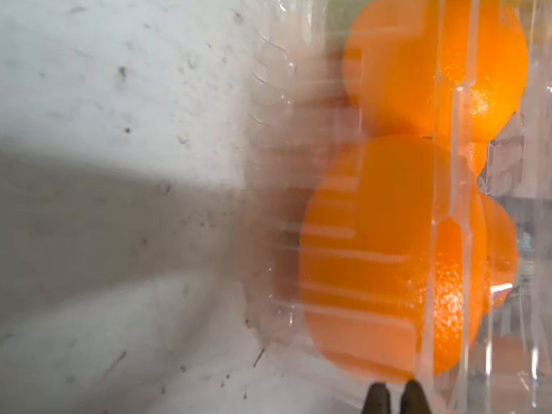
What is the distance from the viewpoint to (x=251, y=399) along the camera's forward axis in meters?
0.147

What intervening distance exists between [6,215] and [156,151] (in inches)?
1.15

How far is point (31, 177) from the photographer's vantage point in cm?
8.0

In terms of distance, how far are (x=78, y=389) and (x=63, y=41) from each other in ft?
0.190

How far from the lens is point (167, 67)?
3.87 inches

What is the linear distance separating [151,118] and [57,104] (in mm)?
19

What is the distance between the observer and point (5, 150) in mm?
76

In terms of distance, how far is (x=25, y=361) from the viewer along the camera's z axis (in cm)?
8.5

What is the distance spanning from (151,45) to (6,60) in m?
0.027

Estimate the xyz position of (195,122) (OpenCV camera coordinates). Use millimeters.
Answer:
(-18, -19, 109)

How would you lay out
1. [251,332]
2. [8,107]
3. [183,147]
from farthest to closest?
[251,332] > [183,147] > [8,107]

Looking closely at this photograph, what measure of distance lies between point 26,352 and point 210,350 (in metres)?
0.049

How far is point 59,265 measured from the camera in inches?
3.43

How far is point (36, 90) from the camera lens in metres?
0.078

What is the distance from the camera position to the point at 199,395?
0.124 metres

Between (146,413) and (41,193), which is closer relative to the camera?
(41,193)

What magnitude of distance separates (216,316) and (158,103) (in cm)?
5.6

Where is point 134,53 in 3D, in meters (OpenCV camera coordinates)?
(-0.026, -0.028, 0.091)

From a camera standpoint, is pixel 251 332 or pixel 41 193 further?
pixel 251 332

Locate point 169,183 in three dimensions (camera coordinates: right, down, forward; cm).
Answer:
(-2.2, -0.6, 10.5)

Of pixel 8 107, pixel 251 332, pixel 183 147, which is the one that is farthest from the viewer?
pixel 251 332

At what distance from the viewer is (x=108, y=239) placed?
0.310 ft

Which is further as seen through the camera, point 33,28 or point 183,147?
point 183,147
